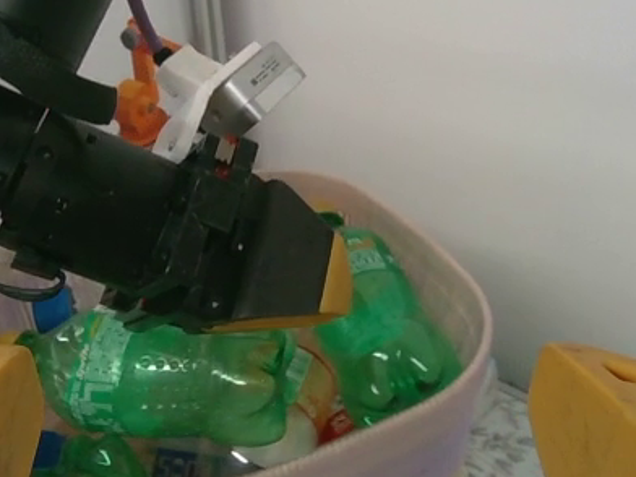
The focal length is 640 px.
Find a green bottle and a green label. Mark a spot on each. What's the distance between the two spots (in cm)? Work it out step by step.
Green bottle: pixel (388, 352), depth ≈ 30.7 cm
Green label: pixel (93, 382), depth ≈ 29.9 cm
Offset across the image ≈ 14.0 cm
Depth offset = 30.7 - 29.9 = 0.8 cm
Total distance = √(offset across the image² + depth offset²) = √(14.0² + 0.8²) = 14.0 cm
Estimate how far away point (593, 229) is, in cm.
57.7
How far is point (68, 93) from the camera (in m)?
0.204
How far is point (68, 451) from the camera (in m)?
0.300
